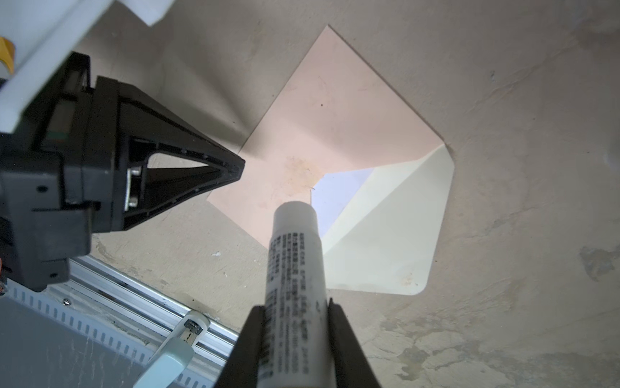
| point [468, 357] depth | 0.255 m. |
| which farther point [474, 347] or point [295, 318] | Point [474, 347]. |
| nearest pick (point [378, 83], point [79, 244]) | Point [79, 244]. |
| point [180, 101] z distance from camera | 0.184 m. |
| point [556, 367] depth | 0.249 m. |
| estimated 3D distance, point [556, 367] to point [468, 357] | 0.076 m. |
